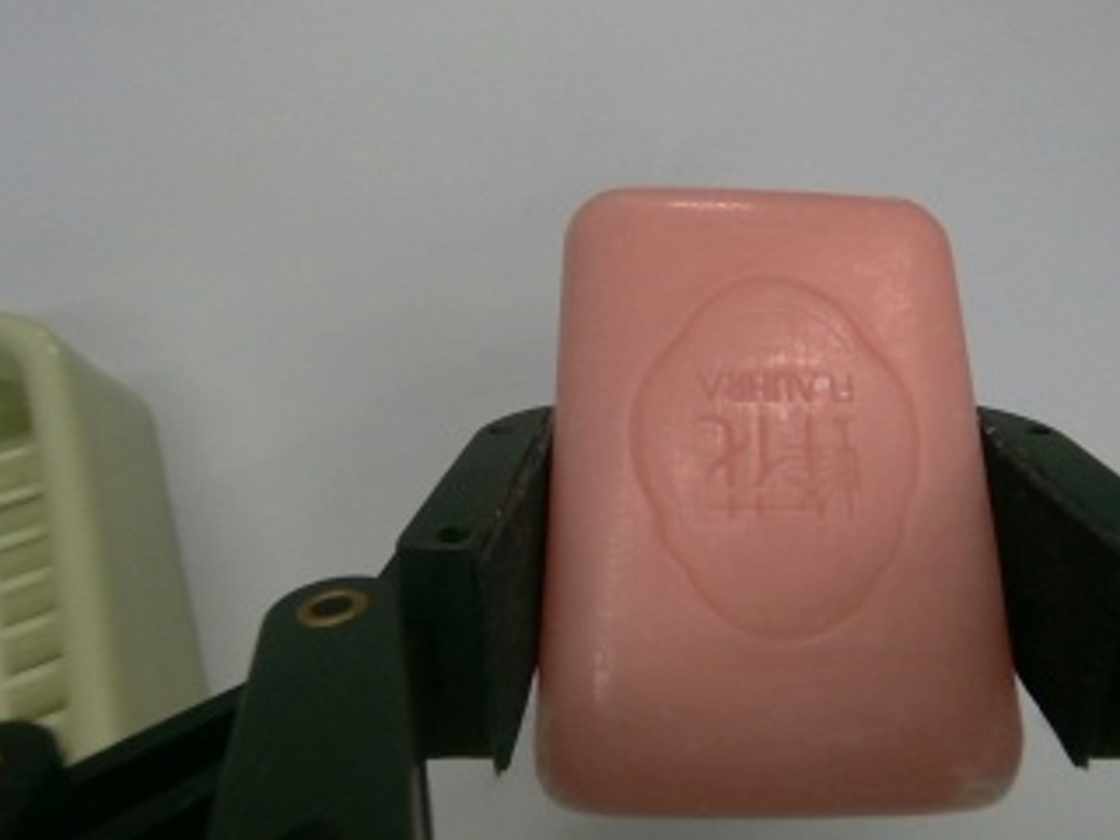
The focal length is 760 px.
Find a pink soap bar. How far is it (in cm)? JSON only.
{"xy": [778, 673], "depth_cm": 7.6}
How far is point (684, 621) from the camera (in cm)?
7.7
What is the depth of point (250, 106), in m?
0.23
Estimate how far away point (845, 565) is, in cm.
8.0
